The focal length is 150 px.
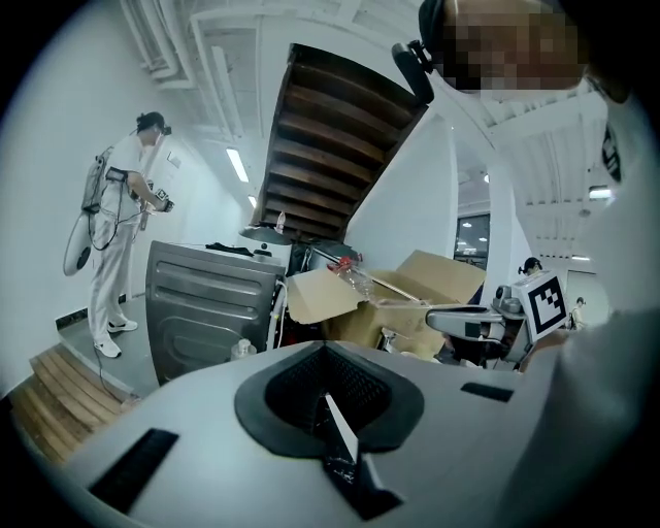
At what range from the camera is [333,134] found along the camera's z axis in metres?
1.31

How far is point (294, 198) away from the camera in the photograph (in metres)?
1.96

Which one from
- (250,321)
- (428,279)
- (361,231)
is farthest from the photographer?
(361,231)

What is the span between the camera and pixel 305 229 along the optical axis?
2.46 metres

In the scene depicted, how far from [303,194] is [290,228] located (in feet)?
2.13

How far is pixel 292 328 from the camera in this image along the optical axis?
3.237 feet

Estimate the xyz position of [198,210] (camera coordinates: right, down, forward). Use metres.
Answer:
(-2.365, -0.957, 2.266)

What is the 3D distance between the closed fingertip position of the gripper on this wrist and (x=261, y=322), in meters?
0.51

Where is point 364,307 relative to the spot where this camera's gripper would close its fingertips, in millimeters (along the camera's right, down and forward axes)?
(118, 104, 421)

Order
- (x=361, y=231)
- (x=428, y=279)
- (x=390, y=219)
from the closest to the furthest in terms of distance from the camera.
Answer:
(x=428, y=279), (x=390, y=219), (x=361, y=231)

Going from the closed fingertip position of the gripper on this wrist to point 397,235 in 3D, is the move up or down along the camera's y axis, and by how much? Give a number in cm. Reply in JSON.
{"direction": "up", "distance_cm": 32.4}

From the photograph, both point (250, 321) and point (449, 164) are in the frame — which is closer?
point (250, 321)

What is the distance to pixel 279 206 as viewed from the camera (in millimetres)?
2115

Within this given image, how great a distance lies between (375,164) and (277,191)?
1251 mm

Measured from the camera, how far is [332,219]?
7.717 feet

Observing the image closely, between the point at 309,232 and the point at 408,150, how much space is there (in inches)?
70.69

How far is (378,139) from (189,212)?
2.95 metres

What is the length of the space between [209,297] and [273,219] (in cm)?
205.1

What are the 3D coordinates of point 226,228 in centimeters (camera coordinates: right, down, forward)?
(-274.8, -94.2, 369.7)

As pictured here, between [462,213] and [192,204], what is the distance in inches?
351.28

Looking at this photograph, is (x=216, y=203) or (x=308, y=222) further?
(x=216, y=203)

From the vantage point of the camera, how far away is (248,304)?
50.5 cm

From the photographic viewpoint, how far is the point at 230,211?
3761mm

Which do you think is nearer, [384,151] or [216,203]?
[384,151]

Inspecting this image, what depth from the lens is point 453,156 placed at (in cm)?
91.7

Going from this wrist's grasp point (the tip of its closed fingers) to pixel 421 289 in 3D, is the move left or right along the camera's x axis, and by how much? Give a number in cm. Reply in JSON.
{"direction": "right", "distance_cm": 56.8}

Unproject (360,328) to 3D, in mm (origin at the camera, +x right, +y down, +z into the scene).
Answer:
(116, 239, 540)
